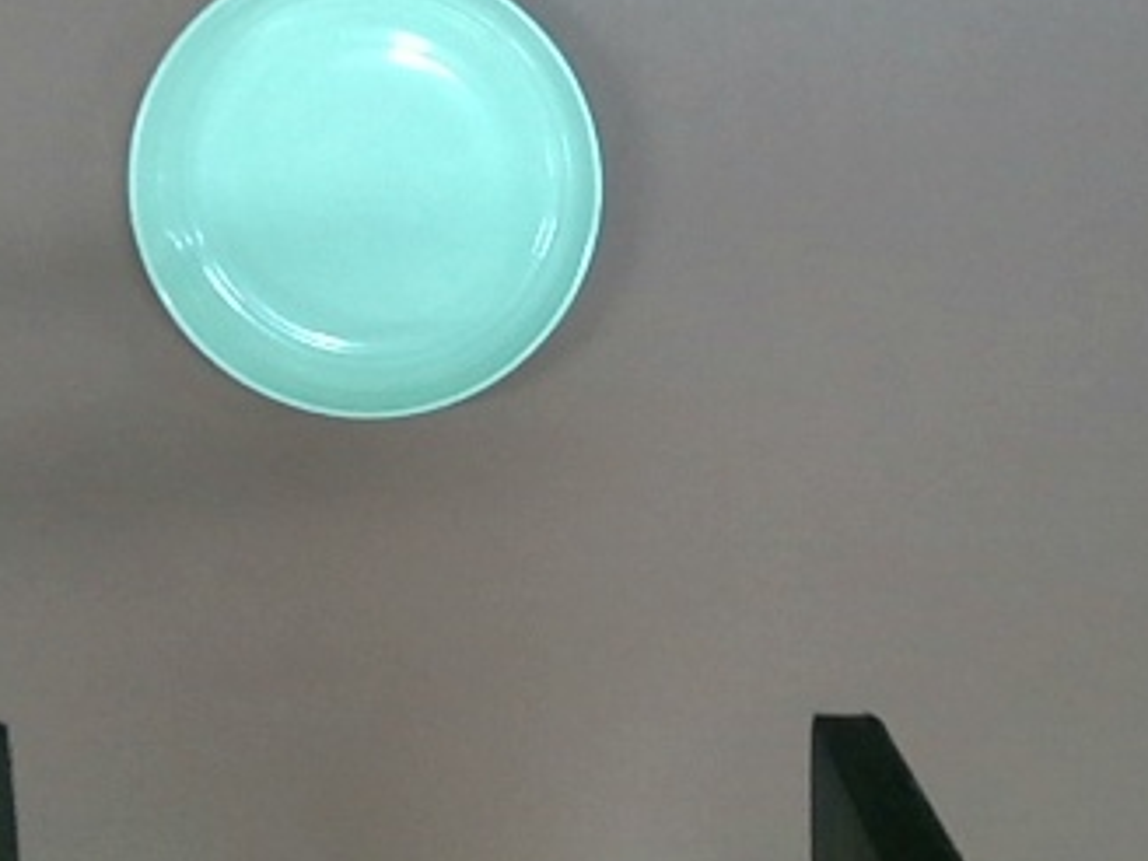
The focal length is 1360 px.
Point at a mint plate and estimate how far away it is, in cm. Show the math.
Position in the image: (369, 187)
Edges: (127, 183), (603, 183)
Size in the image = 603 − 127 = 476 px
Actual size ≈ 20.0 cm
Depth = focal length × actual size ÷ size in the image = 1360 × 20.0 ÷ 476 = 57.1 cm
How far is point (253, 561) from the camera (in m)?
0.622
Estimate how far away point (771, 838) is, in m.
0.643
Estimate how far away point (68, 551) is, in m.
0.622
